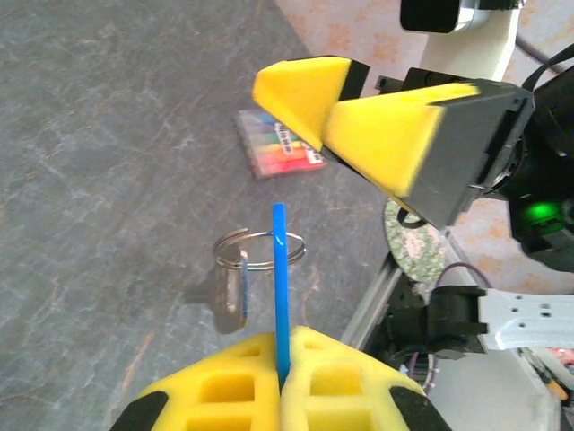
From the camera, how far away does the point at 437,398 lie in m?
0.56

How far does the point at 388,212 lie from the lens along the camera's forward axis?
25.47 inches

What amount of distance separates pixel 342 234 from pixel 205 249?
235 millimetres

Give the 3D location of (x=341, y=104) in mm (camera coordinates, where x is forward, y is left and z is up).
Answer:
(126, -21, 40)

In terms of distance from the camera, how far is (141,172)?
38.4 centimetres

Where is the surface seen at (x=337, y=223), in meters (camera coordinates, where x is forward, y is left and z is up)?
(0.555, -0.086, -0.011)

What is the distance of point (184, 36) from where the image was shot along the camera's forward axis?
1.579 feet

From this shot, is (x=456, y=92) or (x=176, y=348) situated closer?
(x=456, y=92)

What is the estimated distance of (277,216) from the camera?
71 mm

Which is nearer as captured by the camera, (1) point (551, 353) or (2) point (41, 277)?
(2) point (41, 277)

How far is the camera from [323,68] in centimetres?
20.2

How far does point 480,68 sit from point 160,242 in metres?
0.32

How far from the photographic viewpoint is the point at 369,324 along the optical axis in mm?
527

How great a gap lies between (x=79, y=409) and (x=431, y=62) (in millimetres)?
361

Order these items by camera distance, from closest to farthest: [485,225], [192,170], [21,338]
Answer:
[21,338], [192,170], [485,225]

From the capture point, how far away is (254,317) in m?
0.41

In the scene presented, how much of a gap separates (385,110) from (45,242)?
31.5 centimetres
